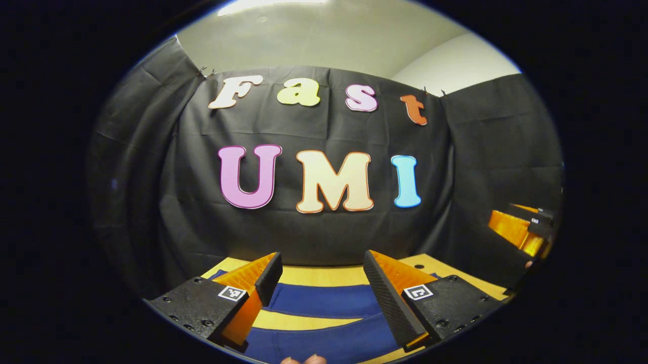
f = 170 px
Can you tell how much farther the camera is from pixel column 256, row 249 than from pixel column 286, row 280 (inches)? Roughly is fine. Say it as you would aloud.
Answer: six inches
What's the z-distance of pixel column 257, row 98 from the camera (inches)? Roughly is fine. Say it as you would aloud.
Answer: thirty inches
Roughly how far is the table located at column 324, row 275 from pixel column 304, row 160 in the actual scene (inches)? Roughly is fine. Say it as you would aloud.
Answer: twenty-four inches
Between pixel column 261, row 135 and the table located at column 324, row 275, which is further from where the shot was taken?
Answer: pixel column 261, row 135
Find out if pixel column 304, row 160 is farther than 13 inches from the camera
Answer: yes
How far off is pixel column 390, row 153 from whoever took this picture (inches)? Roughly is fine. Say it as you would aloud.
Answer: thirty-one inches
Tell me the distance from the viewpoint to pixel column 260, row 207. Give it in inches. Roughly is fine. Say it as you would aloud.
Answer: twenty-seven inches
